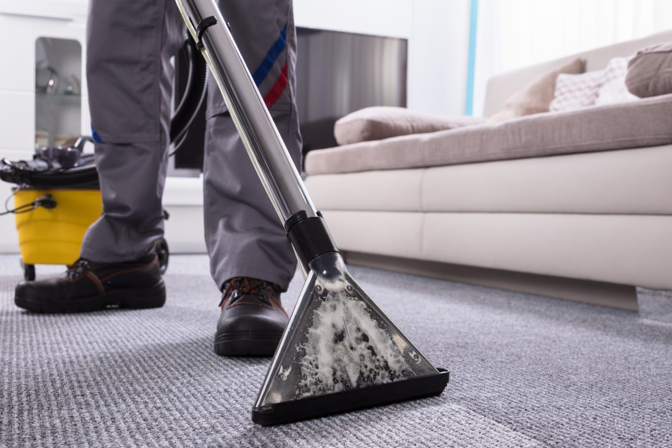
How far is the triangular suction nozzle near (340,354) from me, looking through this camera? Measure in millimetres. 1137 millimetres
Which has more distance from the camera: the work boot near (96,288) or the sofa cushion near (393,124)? the sofa cushion
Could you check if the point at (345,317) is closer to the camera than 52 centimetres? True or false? false
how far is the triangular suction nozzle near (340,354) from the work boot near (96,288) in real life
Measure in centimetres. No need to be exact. 80 centimetres
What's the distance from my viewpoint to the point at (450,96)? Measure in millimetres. 4821 millimetres
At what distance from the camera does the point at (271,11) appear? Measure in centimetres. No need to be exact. 151 centimetres
